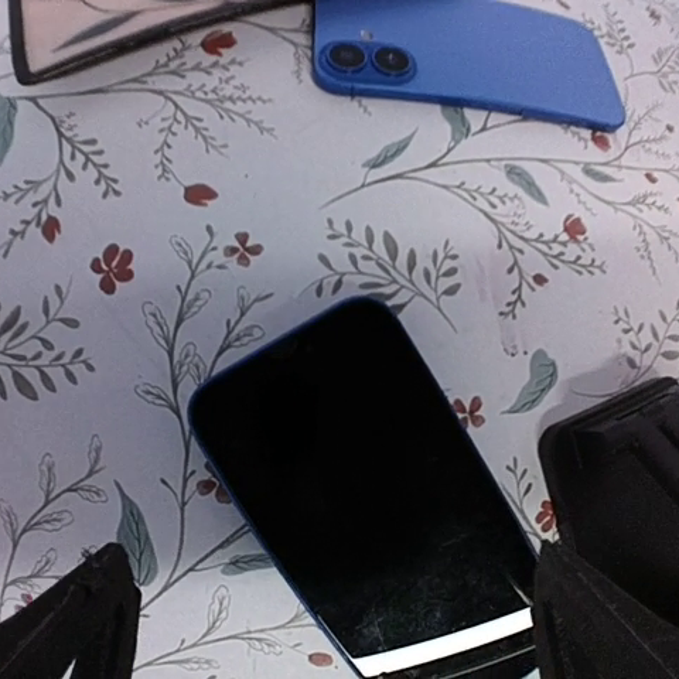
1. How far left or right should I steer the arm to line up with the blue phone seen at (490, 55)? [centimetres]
right 6.7 centimetres
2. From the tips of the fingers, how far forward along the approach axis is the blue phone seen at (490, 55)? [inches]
6.0 inches
